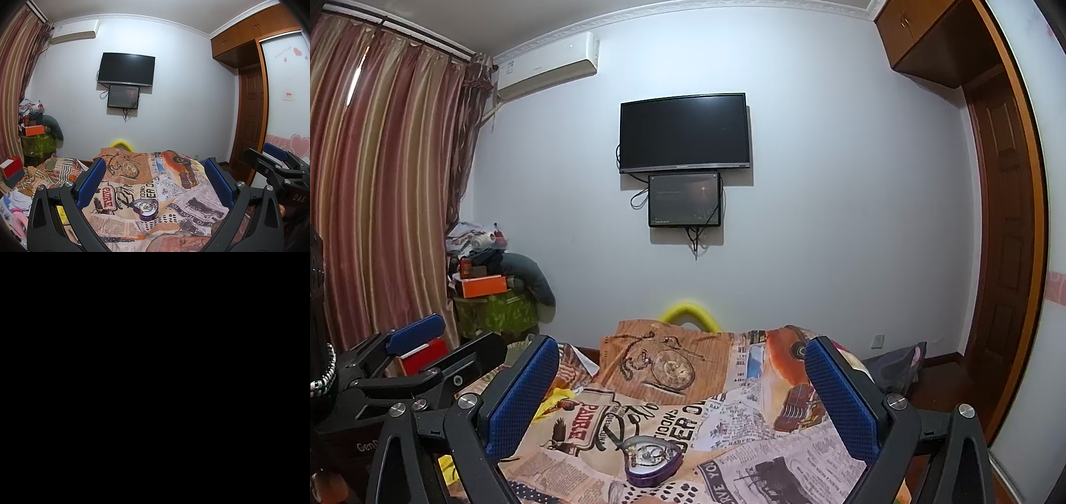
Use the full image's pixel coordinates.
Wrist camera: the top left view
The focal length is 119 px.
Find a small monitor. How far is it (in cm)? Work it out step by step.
Location: (123, 96)
Edge pixels: (122, 109), (125, 85)
Size in pixels = √((125 − 122)² + (109 − 85)²) = 24 px
Actual size ≈ 30.6 cm
Distance from the camera = focal length × actual size / size in pixels = 119 × 30.6 / 24 = 151.7 cm
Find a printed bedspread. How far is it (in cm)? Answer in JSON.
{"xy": [174, 193], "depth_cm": 47.9}
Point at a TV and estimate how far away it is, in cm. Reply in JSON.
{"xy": [127, 68], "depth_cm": 141.2}
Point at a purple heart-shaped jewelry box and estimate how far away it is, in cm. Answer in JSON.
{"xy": [146, 209], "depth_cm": 36.9}
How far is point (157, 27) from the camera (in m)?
1.469
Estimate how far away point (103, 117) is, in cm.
149.2
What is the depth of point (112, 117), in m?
1.525
